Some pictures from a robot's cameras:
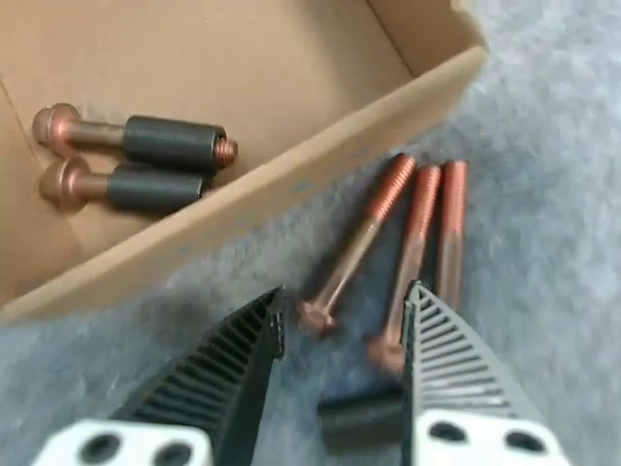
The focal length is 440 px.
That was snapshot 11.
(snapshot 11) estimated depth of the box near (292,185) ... 0.146 meters.
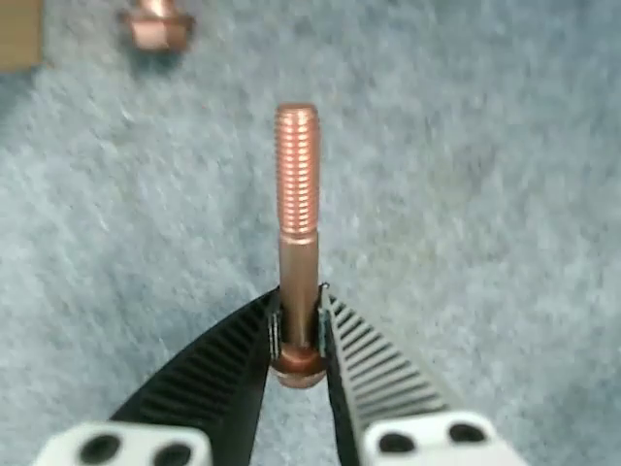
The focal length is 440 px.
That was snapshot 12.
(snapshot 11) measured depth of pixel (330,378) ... 0.169 meters.
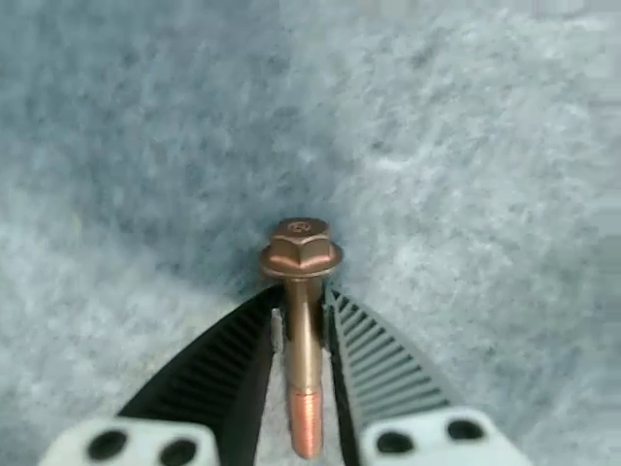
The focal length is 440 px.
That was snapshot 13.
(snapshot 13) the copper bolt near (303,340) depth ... 0.123 meters.
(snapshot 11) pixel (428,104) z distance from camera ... 0.143 meters.
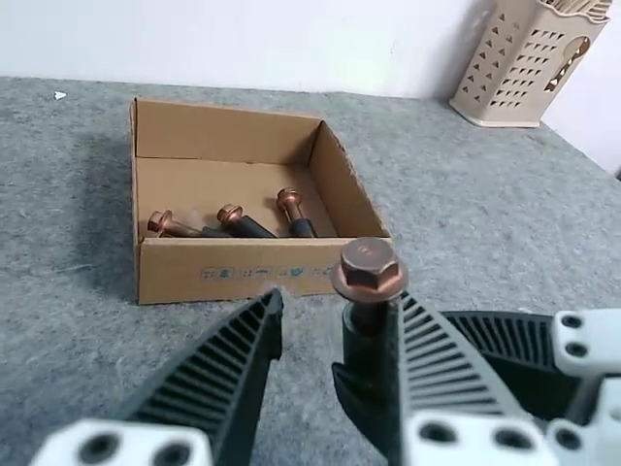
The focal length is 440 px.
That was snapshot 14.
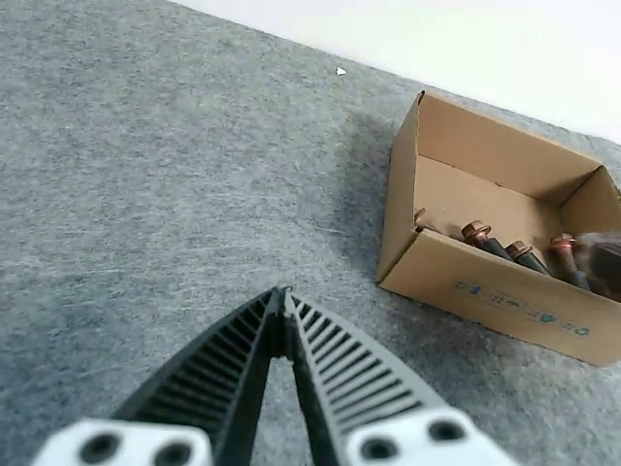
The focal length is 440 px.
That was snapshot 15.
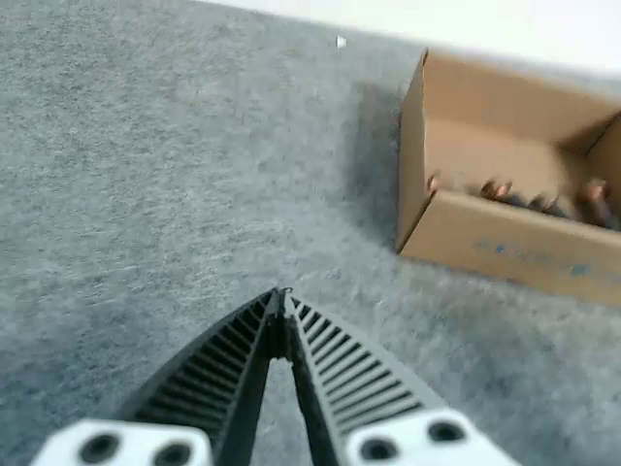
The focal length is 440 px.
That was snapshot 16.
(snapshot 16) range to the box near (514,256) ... 0.230 meters.
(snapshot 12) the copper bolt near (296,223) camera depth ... 0.105 meters.
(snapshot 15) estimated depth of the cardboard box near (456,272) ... 0.229 meters.
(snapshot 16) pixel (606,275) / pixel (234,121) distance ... 0.237 meters.
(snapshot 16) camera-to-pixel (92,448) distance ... 0.070 meters.
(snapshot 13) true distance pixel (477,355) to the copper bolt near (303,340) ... 0.065 meters.
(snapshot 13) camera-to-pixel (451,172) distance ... 0.132 meters.
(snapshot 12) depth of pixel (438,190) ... 0.146 meters.
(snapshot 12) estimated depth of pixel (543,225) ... 0.148 meters.
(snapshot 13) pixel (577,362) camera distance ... 0.153 meters.
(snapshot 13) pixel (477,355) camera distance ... 0.148 meters.
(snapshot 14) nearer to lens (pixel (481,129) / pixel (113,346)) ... Pixel (113,346).
